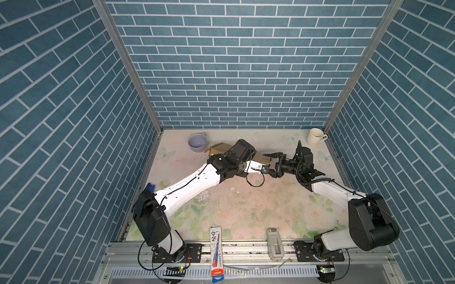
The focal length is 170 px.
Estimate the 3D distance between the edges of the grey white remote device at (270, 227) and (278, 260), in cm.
12.9
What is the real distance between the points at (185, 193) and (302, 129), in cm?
104.9
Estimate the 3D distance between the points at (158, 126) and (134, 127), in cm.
25.3
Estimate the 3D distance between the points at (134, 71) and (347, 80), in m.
1.182
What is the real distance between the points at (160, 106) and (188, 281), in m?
0.950
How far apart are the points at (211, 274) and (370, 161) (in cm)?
89.7
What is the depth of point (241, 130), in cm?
125.9
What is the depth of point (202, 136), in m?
1.113
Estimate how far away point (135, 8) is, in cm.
74.0
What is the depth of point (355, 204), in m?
0.454
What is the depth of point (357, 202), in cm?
46.1
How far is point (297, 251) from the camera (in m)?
0.750
